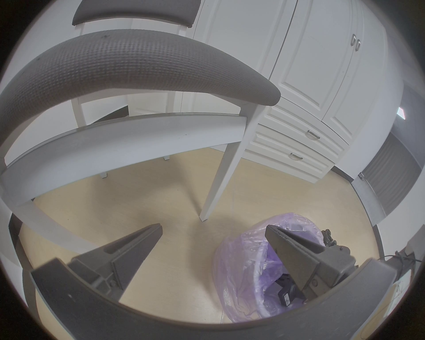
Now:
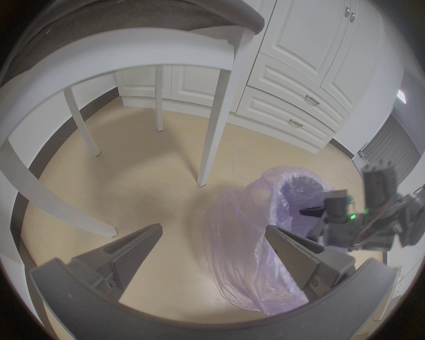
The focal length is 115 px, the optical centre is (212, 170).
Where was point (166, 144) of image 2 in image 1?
[171, 174]
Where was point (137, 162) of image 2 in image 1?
[143, 191]
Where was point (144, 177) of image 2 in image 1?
[149, 207]
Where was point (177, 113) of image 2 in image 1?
hidden
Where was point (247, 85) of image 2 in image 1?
hidden
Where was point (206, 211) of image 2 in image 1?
[206, 245]
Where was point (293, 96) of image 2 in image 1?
[295, 132]
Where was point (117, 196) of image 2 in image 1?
[123, 224]
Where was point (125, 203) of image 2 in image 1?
[130, 231]
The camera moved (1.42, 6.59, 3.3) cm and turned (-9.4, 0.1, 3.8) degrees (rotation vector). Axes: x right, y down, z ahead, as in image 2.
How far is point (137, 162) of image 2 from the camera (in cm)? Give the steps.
In image 1: (143, 191)
Lens distortion: too large to triangulate
Estimated depth ≈ 40.8 cm
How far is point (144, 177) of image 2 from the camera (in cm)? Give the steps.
In image 1: (149, 207)
Lens distortion: too large to triangulate
Estimated depth ≈ 38.0 cm
